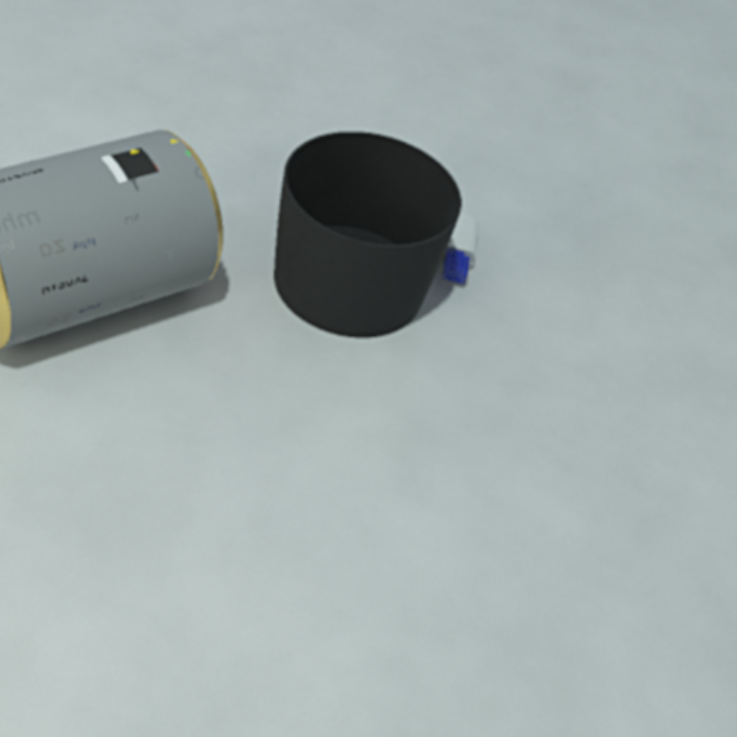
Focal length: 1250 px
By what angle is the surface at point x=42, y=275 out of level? 63 deg.
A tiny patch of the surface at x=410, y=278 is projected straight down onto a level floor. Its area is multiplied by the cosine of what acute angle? 86 deg.
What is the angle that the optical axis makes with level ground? 45 deg.
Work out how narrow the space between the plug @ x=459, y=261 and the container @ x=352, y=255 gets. 0.010 metres.
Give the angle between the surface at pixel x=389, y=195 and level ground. 86 deg.
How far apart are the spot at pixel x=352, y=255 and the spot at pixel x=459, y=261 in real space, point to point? 0.094 metres.
